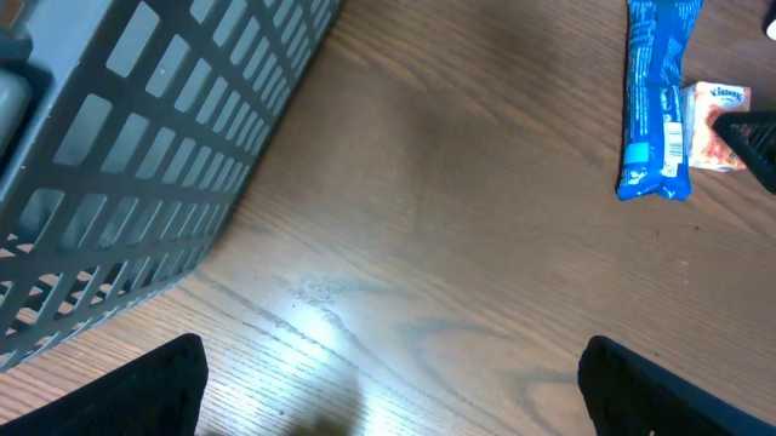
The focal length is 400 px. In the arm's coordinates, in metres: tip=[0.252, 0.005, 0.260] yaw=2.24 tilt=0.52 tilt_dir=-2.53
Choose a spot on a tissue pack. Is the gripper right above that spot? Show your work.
Tissue pack: pixel (709, 126)
Where the gripper would land: (379, 272)
Offset right in the image ≈ 0.293 m
Offset up in the image ≈ 0.135 m
Image right, in the arm's axes = (cos(yaw), sin(yaw)) = (cos(2.24), sin(2.24)) = (-0.620, 0.784)
Image up, in the arm's axes = (-sin(yaw), cos(yaw)) = (-0.784, -0.620)
Move = offset right * image right + offset up * image up = 0.293 * (-0.620, 0.784) + 0.135 * (-0.784, -0.620) = (-0.287, 0.146) m
New position = tip + move = (0.252, 0.005) + (-0.287, 0.146) = (-0.035, 0.151) m
Distance to move = sqrt((-0.287)^2 + 0.146^2) = 0.322 m
Lined up (within 0.02 m)? 0.322 >= 0.02, so no
